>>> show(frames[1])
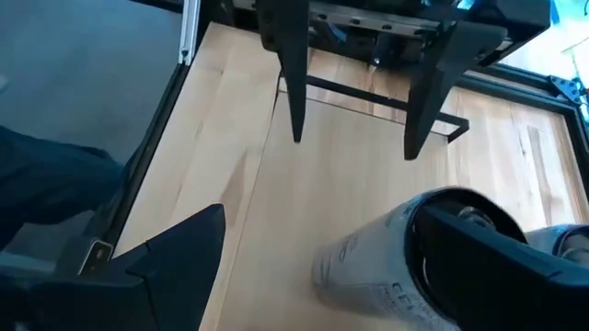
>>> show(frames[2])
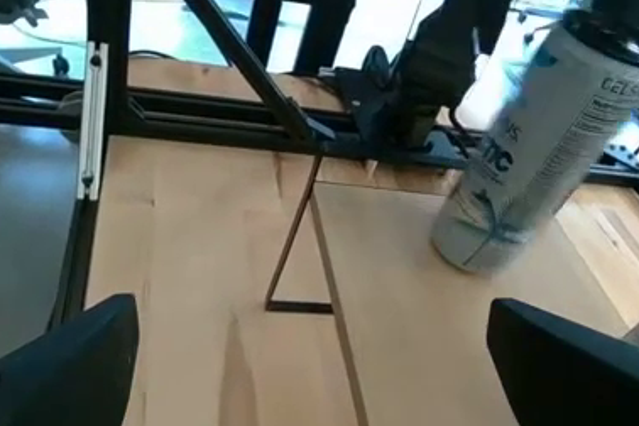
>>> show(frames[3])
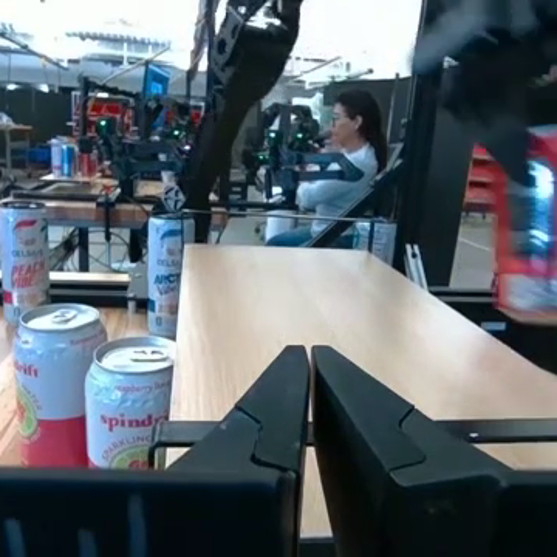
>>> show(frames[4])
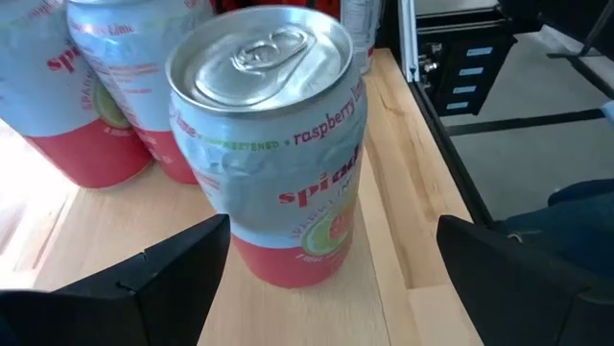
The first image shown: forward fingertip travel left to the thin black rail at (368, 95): 20.7cm
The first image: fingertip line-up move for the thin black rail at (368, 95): 5.7cm right and 1.6cm up
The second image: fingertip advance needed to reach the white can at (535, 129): 19.8cm
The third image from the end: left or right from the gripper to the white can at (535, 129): right
